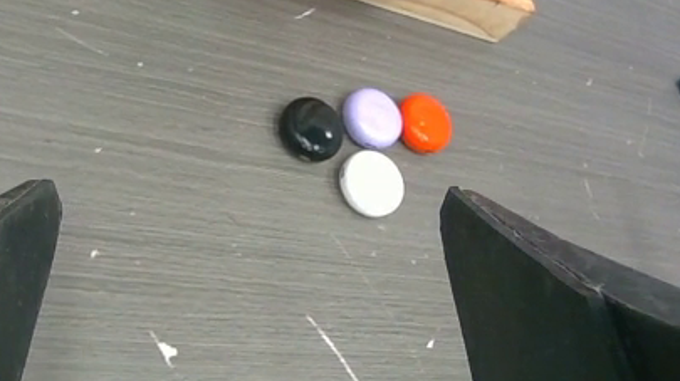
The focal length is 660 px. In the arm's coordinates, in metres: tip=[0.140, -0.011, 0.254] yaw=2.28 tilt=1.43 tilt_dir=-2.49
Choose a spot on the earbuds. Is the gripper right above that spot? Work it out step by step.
Earbuds: pixel (371, 120)
Spot straight below the gripper: (48, 371)
Gap right in the image ≈ 0.201 m
Gap up in the image ≈ 0.193 m
Image right, in the arm's axes = (cos(yaw), sin(yaw)) = (cos(2.28), sin(2.28)) = (-0.651, 0.759)
Image up, in the arm's axes = (-sin(yaw), cos(yaw)) = (-0.759, -0.651)
Move = gap right · image right + gap up · image up = 0.201 · (-0.651, 0.759) + 0.193 · (-0.759, -0.651) = (-0.277, 0.027) m
Goal = tip + move = (0.140, -0.011) + (-0.277, 0.027) = (-0.137, 0.016) m
Length of the move = √((-0.277)² + 0.027²) = 0.278 m
Lined up (within 0.02 m)? 0.278 ≥ 0.02, so no
